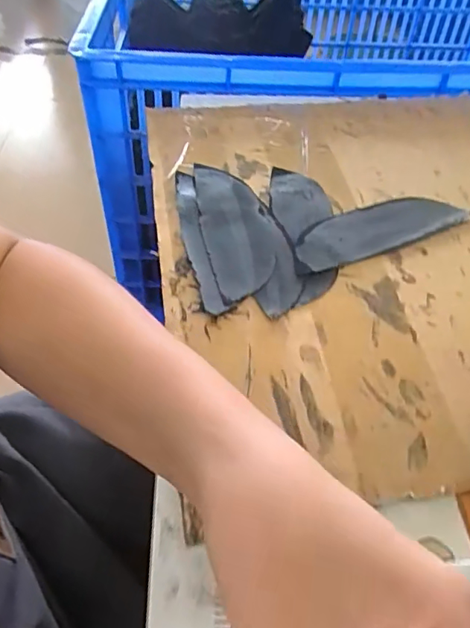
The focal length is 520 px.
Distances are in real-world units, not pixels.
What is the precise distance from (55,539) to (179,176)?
30.2cm

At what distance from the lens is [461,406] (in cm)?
29.3

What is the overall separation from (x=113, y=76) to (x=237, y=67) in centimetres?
12.7

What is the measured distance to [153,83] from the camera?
20.51 inches

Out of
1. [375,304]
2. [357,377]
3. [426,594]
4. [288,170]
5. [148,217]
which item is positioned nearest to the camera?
[426,594]

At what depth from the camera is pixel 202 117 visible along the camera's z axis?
0.467 meters

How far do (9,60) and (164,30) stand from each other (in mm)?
1768

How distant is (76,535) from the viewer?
16.08 inches

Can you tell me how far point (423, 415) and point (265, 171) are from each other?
0.234 metres

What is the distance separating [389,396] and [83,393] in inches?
6.59

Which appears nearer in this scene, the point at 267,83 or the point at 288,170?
the point at 288,170

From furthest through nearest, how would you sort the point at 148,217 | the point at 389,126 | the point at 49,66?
the point at 49,66 > the point at 148,217 > the point at 389,126

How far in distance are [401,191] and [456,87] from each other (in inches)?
8.77

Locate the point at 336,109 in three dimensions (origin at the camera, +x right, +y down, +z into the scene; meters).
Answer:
(0.100, -0.202, 0.506)

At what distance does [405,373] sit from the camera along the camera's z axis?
30.4cm

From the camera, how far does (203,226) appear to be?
0.379 metres

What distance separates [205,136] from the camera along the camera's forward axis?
46.0cm

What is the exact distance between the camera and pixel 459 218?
0.398 meters

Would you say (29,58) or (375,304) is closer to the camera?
(375,304)

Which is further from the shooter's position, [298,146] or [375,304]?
[298,146]

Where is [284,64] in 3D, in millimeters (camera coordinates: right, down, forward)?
(49, -245, 502)

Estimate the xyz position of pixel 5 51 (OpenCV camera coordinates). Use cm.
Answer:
(-99.3, -113.4, 218.1)

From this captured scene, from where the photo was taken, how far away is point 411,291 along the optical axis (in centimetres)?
34.9
